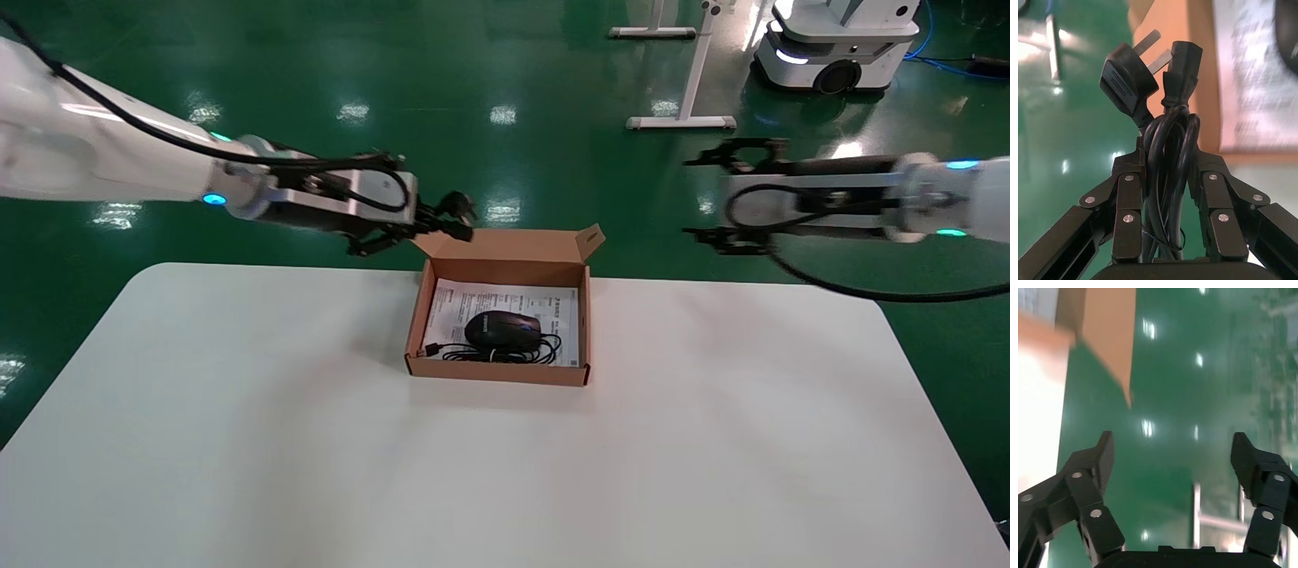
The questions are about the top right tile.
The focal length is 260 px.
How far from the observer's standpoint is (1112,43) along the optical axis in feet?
5.393

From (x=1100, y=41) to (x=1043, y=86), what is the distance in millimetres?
728

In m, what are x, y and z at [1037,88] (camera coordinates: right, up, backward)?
(-1.050, 0.446, -2.170)

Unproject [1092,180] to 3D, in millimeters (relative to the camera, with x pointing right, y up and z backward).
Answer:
(-468, -288, -1798)

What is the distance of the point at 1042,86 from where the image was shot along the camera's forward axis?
2120mm

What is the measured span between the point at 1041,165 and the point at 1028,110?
52.5 cm

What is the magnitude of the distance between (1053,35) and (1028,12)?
1.559ft

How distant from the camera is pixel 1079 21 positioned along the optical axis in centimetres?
181.1

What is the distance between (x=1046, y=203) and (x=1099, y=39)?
142.3 centimetres

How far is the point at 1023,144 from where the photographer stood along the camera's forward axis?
2.345 m

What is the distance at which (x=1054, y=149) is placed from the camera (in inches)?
80.51

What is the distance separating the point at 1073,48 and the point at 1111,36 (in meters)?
0.393

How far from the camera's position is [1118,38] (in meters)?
1.613

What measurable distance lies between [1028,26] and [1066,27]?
533 millimetres

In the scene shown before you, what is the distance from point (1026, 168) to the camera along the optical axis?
231.9 cm

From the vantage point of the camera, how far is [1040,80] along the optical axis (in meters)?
2.132

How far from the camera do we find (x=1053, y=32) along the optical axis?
1968mm

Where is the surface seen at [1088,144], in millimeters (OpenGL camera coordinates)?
(-499, -30, -1807)
